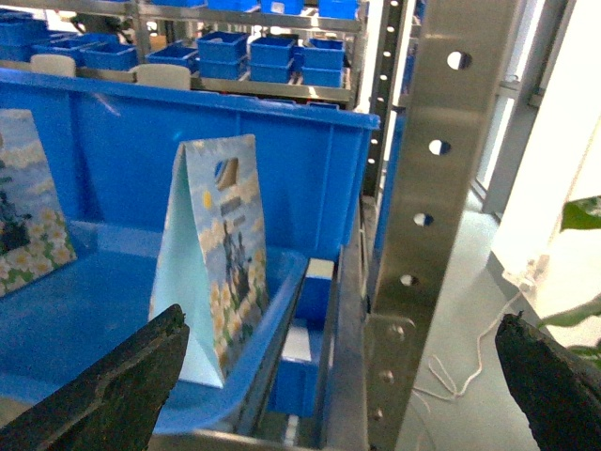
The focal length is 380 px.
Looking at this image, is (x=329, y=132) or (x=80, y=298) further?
(x=329, y=132)

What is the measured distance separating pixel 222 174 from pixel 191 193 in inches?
1.39

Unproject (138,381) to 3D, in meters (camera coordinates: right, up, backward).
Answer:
(-0.034, -0.030, -0.076)

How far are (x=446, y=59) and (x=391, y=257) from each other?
13.2 cm

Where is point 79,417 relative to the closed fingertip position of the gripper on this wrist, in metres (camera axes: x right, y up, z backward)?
(-0.047, -0.008, 0.038)

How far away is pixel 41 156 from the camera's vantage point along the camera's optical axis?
0.36 metres

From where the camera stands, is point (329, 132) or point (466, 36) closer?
point (466, 36)

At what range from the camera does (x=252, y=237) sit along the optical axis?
1.040ft

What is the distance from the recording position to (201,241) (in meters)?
0.24

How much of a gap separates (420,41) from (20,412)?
289mm

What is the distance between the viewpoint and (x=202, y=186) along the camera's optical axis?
230 millimetres

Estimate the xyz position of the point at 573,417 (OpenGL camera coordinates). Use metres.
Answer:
(0.052, -0.036, -0.075)

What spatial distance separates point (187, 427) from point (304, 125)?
12.00 inches

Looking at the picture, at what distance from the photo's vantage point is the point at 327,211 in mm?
423

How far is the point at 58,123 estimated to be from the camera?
421 millimetres

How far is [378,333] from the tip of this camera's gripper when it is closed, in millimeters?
208

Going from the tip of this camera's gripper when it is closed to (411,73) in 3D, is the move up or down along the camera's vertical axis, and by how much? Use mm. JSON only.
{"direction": "up", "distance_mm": 119}

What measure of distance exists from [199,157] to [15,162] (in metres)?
0.23

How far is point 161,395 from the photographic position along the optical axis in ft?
0.29

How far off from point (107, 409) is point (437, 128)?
22.4 centimetres

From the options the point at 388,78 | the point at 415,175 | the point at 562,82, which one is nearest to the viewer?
the point at 415,175

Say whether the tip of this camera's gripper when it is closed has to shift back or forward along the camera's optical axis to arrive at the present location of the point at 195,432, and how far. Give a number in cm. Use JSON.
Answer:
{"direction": "forward", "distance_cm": 7.1}

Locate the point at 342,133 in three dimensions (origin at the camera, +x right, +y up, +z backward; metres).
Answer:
(0.036, 0.105, -0.394)

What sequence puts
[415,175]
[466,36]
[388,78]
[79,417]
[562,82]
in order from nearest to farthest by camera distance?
[79,417] → [466,36] → [415,175] → [388,78] → [562,82]

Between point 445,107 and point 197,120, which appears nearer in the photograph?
point 445,107

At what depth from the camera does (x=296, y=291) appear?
0.36 metres

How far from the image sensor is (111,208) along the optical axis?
1.469ft
